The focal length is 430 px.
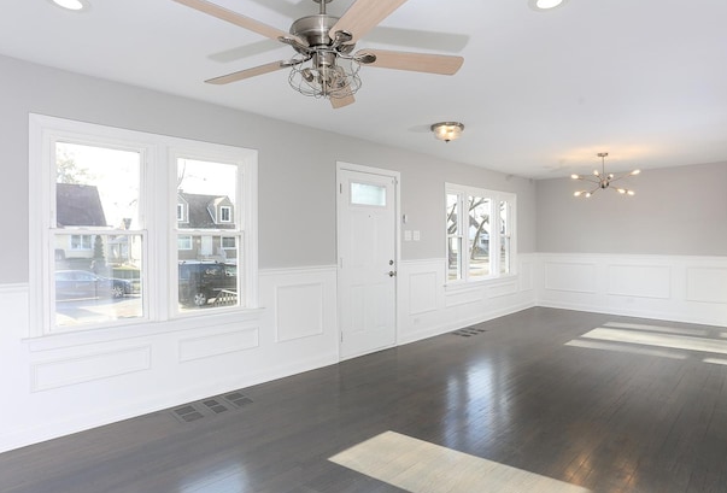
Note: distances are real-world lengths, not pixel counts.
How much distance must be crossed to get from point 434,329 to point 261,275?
3.03 metres

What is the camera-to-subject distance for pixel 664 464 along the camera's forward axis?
2.68 metres

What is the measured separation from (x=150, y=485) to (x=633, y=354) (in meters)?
5.10

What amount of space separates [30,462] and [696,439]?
14.2 ft

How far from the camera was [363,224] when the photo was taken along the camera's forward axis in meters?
5.22

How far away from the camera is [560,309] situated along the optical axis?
8279 mm

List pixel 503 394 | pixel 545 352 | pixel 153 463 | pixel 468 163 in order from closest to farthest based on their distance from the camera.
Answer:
pixel 153 463 → pixel 503 394 → pixel 545 352 → pixel 468 163

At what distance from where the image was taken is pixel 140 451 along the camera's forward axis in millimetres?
2819

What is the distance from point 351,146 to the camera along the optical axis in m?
5.04

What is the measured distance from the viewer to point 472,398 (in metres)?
3.76

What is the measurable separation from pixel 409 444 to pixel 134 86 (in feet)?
11.0

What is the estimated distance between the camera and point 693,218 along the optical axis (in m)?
6.99

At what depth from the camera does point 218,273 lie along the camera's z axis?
397 cm

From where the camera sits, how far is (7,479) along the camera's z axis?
2.49m

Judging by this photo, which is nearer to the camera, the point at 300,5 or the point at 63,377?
the point at 300,5

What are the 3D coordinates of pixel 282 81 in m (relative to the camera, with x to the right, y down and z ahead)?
(-0.61, -1.25, 3.26)

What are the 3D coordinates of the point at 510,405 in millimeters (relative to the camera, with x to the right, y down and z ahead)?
(1212, 1311, 3609)

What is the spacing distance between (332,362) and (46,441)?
8.52 ft

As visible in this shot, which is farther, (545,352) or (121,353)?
(545,352)

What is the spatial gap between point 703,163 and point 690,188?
42 cm

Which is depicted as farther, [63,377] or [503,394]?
[503,394]

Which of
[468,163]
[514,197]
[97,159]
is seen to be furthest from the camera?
[514,197]

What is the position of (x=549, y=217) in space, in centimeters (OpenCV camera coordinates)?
(364, -57, 855)
